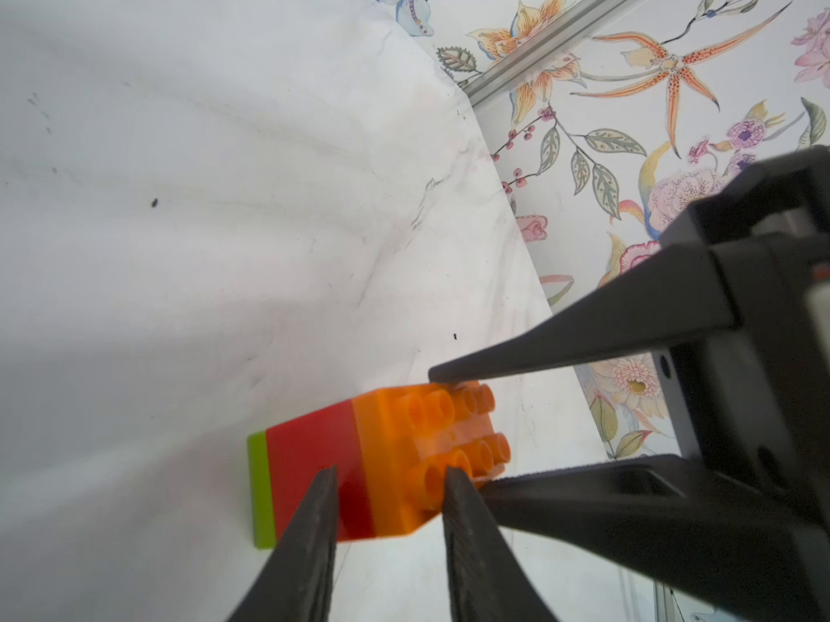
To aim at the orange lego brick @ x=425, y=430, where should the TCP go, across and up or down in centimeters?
right by 0.8 cm and up by 1.0 cm
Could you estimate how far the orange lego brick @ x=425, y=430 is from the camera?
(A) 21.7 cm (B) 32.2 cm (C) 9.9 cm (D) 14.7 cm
(C) 9.9 cm
